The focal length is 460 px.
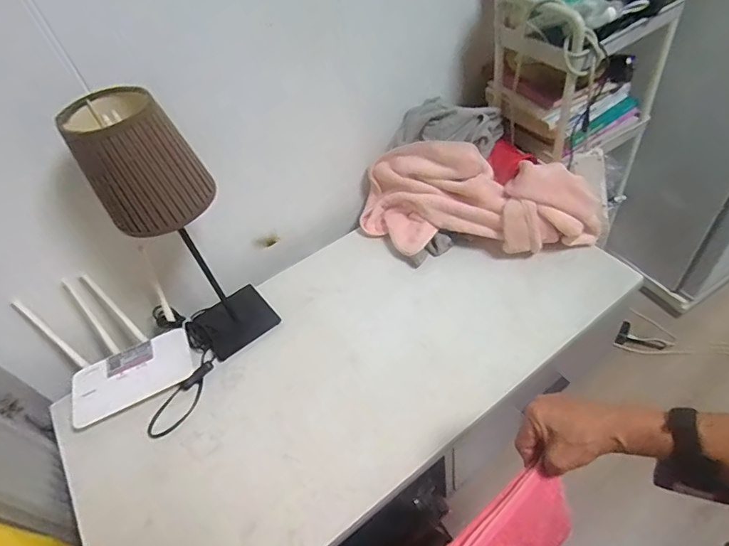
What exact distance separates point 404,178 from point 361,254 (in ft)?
0.628

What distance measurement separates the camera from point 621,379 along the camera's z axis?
1.319 m

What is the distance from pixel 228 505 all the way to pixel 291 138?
0.704 m

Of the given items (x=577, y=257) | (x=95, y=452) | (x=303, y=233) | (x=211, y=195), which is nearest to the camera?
(x=211, y=195)

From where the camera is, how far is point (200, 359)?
2.865ft

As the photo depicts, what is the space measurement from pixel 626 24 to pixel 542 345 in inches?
24.29

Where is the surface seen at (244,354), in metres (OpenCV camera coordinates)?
(-0.221, 0.152, 0.882)

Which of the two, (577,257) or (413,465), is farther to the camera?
(577,257)

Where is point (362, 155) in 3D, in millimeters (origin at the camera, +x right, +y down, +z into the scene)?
(-1, -256, 1009)

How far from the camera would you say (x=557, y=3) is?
72.8cm

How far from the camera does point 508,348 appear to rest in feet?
2.628

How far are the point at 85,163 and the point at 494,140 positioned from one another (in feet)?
2.383

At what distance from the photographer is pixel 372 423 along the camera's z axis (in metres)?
0.772

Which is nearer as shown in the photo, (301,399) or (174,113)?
(301,399)

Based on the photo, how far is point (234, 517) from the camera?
68.0cm

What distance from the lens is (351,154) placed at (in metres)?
1.011

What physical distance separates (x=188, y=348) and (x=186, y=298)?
0.143 metres

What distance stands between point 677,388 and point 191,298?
1.316 metres

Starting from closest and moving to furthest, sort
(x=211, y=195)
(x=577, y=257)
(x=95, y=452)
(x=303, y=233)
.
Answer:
1. (x=211, y=195)
2. (x=95, y=452)
3. (x=577, y=257)
4. (x=303, y=233)

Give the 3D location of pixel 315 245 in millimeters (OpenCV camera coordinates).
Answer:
(-112, -63, 1085)

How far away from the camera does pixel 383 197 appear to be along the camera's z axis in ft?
3.394

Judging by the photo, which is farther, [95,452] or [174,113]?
[174,113]

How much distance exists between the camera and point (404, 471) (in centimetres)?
72.2
